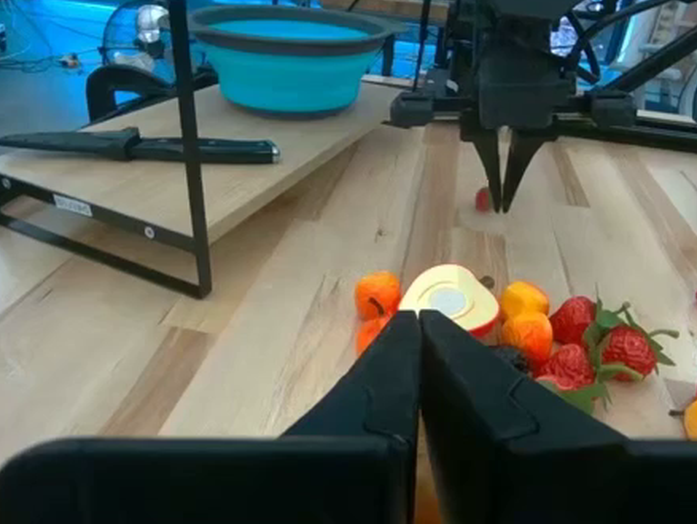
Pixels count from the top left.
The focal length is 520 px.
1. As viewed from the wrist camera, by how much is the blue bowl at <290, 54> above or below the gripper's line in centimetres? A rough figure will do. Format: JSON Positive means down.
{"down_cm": -6}
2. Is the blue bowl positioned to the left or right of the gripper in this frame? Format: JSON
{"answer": "left"}
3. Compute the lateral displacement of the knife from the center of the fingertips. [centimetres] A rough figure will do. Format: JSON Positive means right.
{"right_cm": -21}
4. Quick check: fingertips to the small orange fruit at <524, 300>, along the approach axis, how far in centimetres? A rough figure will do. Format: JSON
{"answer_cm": 19}
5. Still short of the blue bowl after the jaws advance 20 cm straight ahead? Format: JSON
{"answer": true}
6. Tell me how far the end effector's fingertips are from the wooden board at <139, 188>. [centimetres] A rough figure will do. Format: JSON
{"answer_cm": 32}
